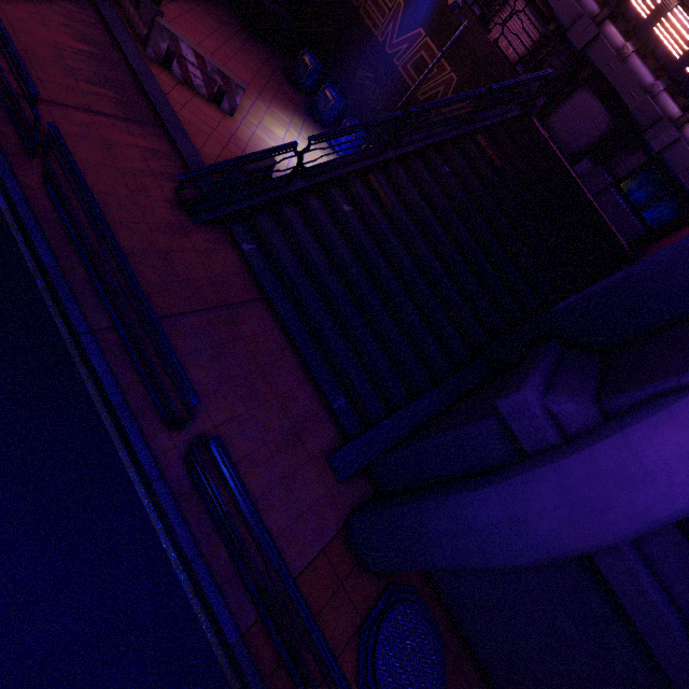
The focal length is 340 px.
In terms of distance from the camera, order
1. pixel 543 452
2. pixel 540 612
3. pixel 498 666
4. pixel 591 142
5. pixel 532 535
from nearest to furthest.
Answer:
pixel 532 535
pixel 543 452
pixel 540 612
pixel 498 666
pixel 591 142

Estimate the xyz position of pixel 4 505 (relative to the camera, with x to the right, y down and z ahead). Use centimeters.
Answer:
(-405, 192, 411)

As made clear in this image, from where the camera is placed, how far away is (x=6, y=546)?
3.97m

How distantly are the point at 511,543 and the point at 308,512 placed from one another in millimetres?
3385

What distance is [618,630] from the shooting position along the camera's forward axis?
520 centimetres

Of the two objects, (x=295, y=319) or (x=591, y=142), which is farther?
(x=591, y=142)

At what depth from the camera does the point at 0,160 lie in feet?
18.7

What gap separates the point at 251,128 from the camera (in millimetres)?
10922

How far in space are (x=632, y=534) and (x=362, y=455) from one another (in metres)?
4.37

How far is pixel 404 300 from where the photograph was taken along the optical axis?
875cm

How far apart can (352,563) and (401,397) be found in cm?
348

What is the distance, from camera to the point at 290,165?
1139cm

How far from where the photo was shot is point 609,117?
13930 mm

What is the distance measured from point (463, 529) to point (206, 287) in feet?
20.7

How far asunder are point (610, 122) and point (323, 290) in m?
14.7

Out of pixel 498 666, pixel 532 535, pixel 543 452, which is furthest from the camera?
pixel 498 666

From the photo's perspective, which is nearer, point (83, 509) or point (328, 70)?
point (83, 509)

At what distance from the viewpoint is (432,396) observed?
313 inches

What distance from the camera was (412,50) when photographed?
516 inches

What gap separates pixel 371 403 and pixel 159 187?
669 cm

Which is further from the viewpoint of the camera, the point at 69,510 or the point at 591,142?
the point at 591,142

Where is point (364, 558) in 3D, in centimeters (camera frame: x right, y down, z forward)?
(37, 392, 632)

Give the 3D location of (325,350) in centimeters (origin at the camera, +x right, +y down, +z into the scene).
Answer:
(-44, 14, 813)
